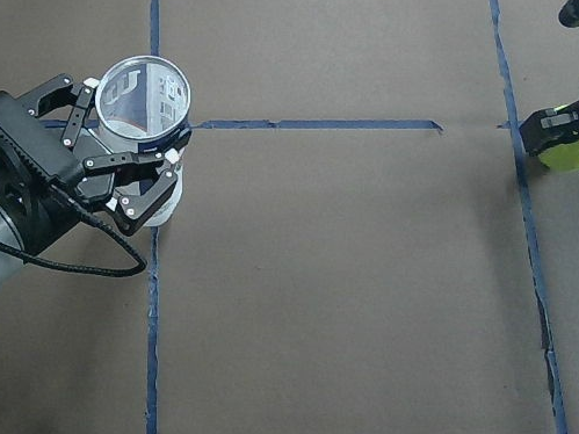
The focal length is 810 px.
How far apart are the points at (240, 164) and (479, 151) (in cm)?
26.4
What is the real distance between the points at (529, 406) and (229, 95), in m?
0.445
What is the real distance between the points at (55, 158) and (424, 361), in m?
0.465
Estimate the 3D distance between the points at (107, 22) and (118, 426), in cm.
45.7
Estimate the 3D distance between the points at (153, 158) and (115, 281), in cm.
21.8
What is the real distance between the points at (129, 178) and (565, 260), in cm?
49.1
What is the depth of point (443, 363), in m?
0.803
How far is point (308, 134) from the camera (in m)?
0.894
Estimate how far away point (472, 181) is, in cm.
87.8
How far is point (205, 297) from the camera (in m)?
0.829
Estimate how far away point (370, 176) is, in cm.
87.8
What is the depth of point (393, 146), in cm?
89.1
